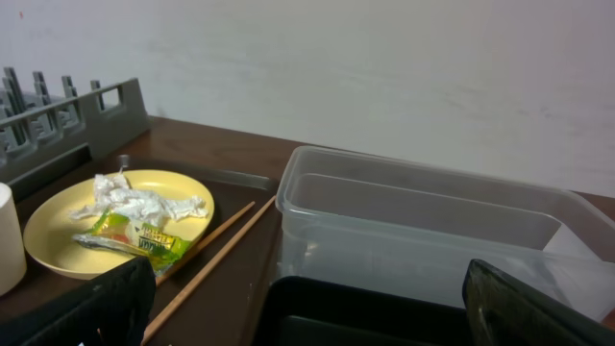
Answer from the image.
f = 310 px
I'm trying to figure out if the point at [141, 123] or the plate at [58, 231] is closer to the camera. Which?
The plate at [58, 231], it seems.
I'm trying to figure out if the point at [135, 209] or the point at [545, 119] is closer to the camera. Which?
The point at [135, 209], it seems.
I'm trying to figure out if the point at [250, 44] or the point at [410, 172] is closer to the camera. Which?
The point at [410, 172], it seems.
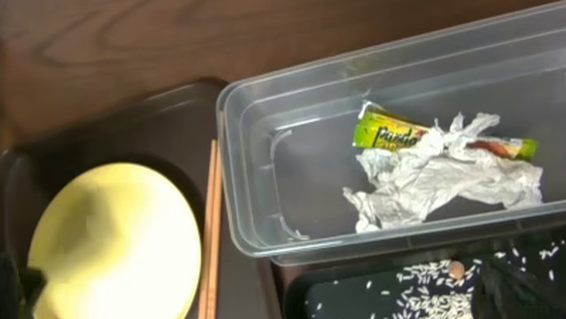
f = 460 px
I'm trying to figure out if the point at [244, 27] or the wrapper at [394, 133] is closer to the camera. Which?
The wrapper at [394, 133], it seems.
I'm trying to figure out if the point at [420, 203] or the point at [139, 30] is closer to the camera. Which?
The point at [420, 203], it seems.
